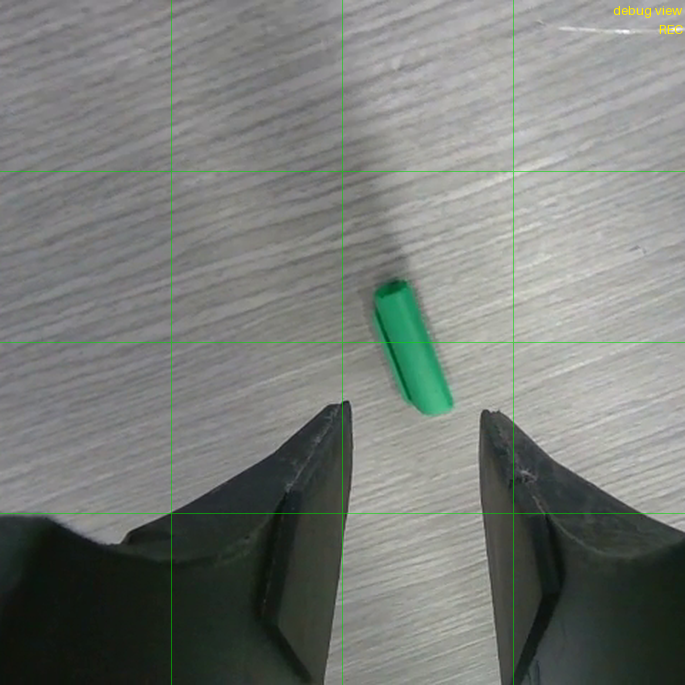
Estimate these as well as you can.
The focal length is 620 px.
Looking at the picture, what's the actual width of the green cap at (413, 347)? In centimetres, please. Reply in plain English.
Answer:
Roughly 1.5 cm.
